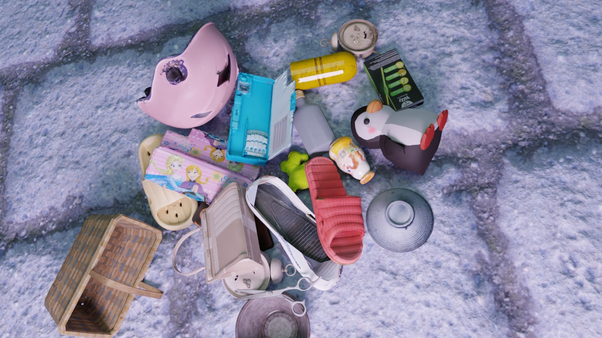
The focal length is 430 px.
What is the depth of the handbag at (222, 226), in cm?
87.7
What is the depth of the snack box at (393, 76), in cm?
98.8
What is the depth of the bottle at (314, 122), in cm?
98.5
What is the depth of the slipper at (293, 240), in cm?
88.5
